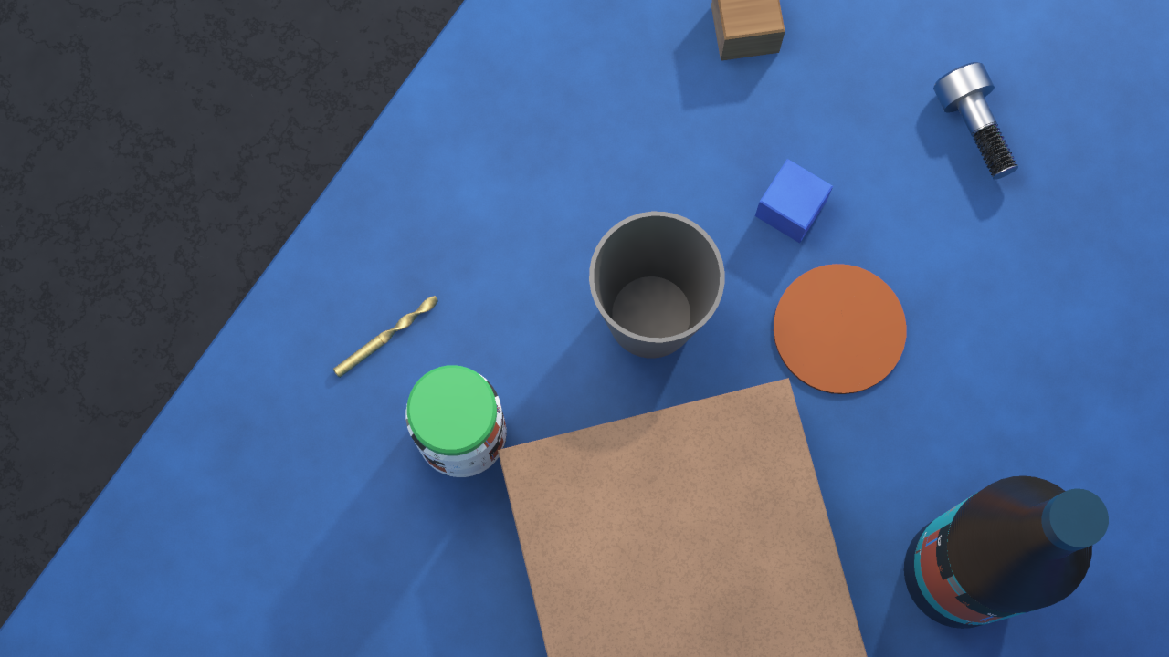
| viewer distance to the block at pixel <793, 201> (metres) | 1.23 |
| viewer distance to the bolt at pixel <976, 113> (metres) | 1.25 |
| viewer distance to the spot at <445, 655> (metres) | 1.20 |
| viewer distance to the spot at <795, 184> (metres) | 1.23 |
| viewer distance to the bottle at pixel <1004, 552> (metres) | 0.99 |
